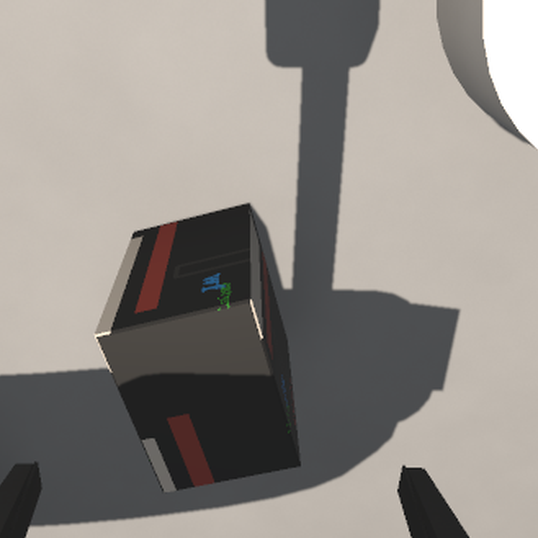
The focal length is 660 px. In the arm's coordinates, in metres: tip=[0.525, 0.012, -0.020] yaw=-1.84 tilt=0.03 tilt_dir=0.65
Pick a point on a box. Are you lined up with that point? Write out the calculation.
Box: pixel (201, 352)
Where the gripper would land: (225, 383)
Offset right in the image ≈ -0.006 m
Offset up in the image ≈ 0.011 m
Image right, in the arm's axes = (cos(yaw), sin(yaw)) = (cos(-1.84), sin(-1.84)) = (-0.266, -0.964)
Image up, in the arm's axes = (-sin(yaw), cos(yaw)) = (0.964, -0.266)
Move = offset right × image right + offset up × image up = -0.006 × (-0.266, -0.964) + 0.011 × (0.964, -0.266) = (0.012, 0.003) m
New position = tip + move = (0.525, 0.012) + (0.012, 0.003) = (0.537, 0.015) m
Distance to move = √(0.012² + 0.003²) = 0.012 m
Lined up (within 0.02 m)? 0.012 < 0.02, so yes
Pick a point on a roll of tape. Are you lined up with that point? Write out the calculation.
Roll of tape: pixel (525, 80)
Where the gripper would land: (225, 383)
Offset right in the image ≈ 0.081 m
Offset up in the image ≈ 0.083 m
Image right, in the arm's axes = (cos(yaw), sin(yaw)) = (cos(-1.84), sin(-1.84)) = (-0.266, -0.964)
Image up, in the arm's axes = (-sin(yaw), cos(yaw)) = (0.964, -0.266)
Move = offset right × image right + offset up × image up = 0.081 × (-0.266, -0.964) + 0.083 × (0.964, -0.266) = (0.058, -0.100) m
New position = tip + move = (0.525, 0.012) + (0.058, -0.100) = (0.583, -0.088) m
Distance to move = √(0.058² + (-0.100)²) = 0.116 m
Lined up (within 0.02 m)? 0.116 ≥ 0.02, so no
